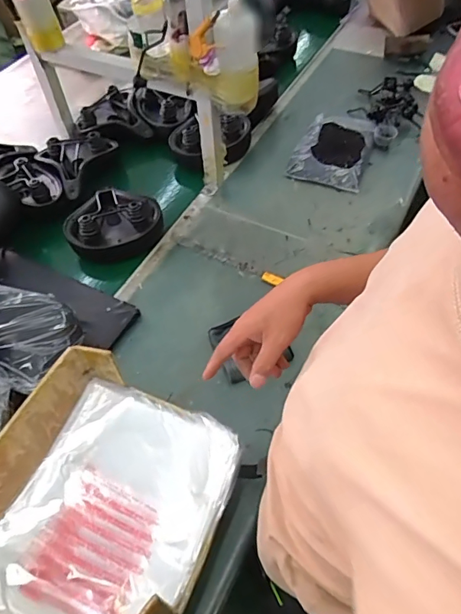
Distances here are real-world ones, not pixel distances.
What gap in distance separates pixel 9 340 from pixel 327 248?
73.9 centimetres

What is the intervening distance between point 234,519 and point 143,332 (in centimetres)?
43.6

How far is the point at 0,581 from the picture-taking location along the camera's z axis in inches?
28.17

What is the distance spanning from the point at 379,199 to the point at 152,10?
69.8 centimetres

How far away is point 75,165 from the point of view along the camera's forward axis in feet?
4.262

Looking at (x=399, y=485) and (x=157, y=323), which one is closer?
(x=399, y=485)

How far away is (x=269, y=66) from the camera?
1520 millimetres

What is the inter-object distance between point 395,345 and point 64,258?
1.191 meters

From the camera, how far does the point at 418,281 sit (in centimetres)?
28.7

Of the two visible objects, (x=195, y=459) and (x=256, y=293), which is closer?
(x=195, y=459)

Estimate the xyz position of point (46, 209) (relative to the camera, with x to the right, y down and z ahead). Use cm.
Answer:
(-47.2, -25.1, 117.9)

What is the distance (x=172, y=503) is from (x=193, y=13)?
3.010ft

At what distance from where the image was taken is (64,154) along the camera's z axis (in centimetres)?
129.5

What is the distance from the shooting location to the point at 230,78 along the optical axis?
0.983 m

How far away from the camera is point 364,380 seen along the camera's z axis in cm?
28.8

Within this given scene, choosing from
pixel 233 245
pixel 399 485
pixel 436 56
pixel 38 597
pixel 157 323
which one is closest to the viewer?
pixel 399 485

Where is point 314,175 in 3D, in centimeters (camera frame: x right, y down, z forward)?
(23.1, -36.2, 126.0)

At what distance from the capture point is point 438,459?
213mm

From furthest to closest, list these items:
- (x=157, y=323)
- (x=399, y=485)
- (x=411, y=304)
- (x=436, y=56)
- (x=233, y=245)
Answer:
1. (x=436, y=56)
2. (x=233, y=245)
3. (x=157, y=323)
4. (x=411, y=304)
5. (x=399, y=485)

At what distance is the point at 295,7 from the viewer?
1796 mm

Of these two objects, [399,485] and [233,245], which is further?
[233,245]

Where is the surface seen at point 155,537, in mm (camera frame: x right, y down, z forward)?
(-119, 364, 726)

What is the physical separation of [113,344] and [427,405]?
2.795ft
